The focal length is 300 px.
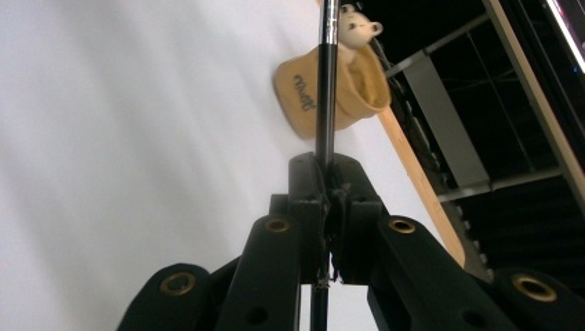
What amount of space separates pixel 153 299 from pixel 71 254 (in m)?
0.131

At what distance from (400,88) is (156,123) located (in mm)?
2058

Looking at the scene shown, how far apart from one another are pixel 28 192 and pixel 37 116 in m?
0.041

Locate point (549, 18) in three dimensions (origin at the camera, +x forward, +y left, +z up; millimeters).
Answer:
(1176, -1015, 578)

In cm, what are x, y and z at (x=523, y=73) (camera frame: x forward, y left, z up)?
(88.1, -68.6, 27.1)

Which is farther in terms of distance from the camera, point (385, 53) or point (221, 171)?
point (385, 53)

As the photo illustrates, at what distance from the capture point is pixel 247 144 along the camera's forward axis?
0.244 metres

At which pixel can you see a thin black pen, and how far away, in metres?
(326, 76), 0.093 metres

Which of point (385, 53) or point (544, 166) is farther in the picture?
point (385, 53)

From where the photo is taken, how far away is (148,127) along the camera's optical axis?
194mm

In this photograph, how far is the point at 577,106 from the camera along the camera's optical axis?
2.671 ft

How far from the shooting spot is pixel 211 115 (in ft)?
0.753

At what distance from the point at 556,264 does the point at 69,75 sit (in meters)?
2.276

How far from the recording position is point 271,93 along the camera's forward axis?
0.923 feet

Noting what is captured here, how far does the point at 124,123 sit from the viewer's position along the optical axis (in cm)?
18.5

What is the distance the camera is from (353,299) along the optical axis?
271 mm

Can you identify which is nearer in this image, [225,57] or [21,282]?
[21,282]

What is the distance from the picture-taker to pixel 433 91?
1556mm
